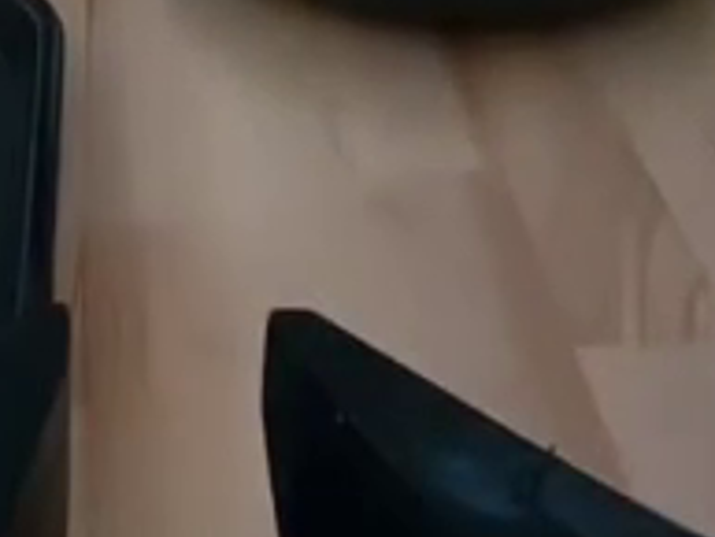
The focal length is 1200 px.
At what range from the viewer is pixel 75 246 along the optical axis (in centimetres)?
38.2

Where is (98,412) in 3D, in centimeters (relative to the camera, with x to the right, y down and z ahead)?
(-7.3, 4.1, 33.5)

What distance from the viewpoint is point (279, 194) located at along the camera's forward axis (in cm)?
40.7

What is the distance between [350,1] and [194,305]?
0.169m

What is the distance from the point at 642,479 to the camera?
1.108 ft

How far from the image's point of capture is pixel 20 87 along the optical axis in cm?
43.7

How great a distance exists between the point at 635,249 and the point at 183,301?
141 millimetres

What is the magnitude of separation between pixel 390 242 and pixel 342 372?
0.301 meters

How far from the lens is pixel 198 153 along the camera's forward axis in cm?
41.9

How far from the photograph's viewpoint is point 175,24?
0.476m

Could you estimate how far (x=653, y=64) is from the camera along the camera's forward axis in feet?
1.551

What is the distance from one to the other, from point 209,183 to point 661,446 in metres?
0.159

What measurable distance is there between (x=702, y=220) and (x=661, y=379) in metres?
0.072

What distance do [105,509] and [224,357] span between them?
0.201 ft

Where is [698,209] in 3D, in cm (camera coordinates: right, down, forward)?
(10.4, -2.0, 41.5)

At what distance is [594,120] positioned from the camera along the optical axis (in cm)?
44.6

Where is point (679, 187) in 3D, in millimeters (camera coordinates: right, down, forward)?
(101, -28, 422)

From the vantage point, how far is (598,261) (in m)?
0.395
